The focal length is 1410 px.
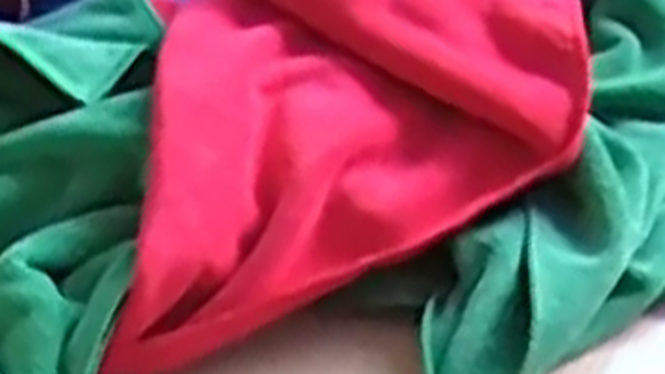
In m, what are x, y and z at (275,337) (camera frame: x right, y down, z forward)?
(-0.024, 0.062, 0.579)

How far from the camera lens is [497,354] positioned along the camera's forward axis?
0.54 meters

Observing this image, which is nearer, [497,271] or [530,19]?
[497,271]

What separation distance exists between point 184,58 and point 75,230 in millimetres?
90

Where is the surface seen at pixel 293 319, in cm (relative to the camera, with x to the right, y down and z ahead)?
(-1.6, 5.5, 58.3)

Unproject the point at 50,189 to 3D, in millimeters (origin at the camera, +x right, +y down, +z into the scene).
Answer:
(-120, 1, 593)

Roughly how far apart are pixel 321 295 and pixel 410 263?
4.0 cm

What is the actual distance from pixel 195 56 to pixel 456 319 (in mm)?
161

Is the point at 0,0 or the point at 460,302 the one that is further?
the point at 0,0

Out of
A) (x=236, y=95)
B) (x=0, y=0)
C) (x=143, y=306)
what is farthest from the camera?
(x=0, y=0)

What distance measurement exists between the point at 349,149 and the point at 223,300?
0.276ft

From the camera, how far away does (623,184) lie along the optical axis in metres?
0.59

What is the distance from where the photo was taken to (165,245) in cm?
54.2

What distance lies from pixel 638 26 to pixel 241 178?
0.25 metres

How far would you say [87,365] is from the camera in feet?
1.73

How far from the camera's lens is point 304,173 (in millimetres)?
582

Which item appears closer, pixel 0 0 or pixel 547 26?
pixel 547 26

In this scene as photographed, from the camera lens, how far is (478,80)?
619mm

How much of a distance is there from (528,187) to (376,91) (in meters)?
0.09

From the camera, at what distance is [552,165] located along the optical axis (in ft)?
1.93

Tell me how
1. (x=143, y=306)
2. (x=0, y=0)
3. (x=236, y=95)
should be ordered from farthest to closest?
(x=0, y=0) → (x=236, y=95) → (x=143, y=306)

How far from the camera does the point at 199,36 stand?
0.62m

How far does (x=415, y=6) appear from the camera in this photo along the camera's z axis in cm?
63.7
